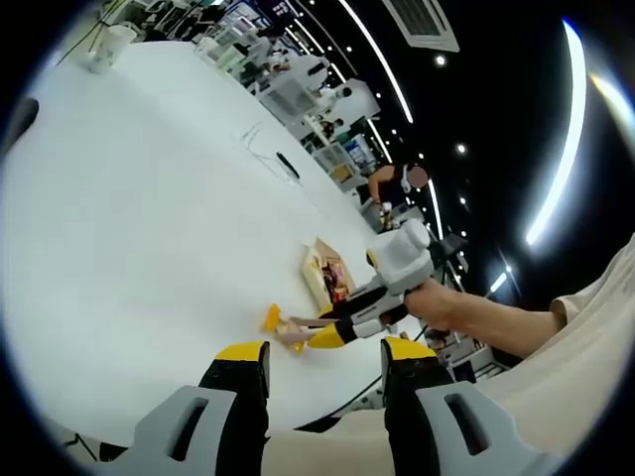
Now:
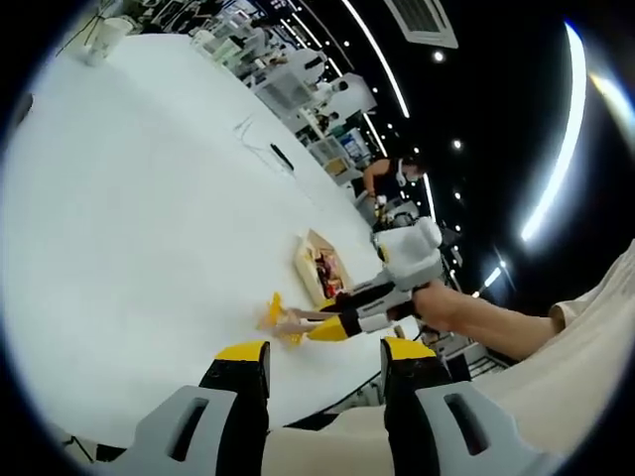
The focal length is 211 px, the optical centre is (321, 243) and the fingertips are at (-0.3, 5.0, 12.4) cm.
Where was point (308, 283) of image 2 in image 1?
[315, 291]
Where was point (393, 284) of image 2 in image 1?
[385, 288]
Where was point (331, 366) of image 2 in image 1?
[333, 372]
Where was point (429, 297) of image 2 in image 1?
[422, 300]
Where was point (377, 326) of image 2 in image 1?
[371, 332]
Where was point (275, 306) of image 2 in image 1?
[274, 317]
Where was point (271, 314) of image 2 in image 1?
[271, 324]
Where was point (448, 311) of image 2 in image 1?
[443, 311]
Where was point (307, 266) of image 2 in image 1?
[313, 274]
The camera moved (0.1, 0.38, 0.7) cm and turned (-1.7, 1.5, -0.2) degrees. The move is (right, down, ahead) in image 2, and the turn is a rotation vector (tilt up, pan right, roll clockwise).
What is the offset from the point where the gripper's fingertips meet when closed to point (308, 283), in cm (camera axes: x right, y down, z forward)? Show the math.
In image 1: (315, 291)
Lens distortion: small
With the camera's turn undone = (315, 291) rotated by (1.7, -1.5, 0.2) degrees = (309, 284)
Disparity in x = 309 − 308 = 1 px, too small to triangulate
Depth ≈ 38.5 cm
Right of the camera ≈ -2.6 cm
Down from the camera ≈ 7.4 cm
Offset = (right, down, depth) − fingertips = (-2.6, 7.4, 38.5) − (-0.3, 5.0, 12.4) = (-2.3, 2.4, 26.1) cm
Is that point where the fingertips would close? no
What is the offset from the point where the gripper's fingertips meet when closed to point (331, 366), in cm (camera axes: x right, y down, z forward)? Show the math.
In image 1: (333, 372)
Lens distortion: too large to triangulate
Depth ≈ 33.0 cm
Right of the camera ≈ 1.8 cm
Down from the camera ≈ 21.9 cm
Offset = (right, down, depth) − fingertips = (1.8, 21.9, 33.0) − (-0.3, 5.0, 12.4) = (2.1, 16.9, 20.6) cm
Is that point where the fingertips would close? no
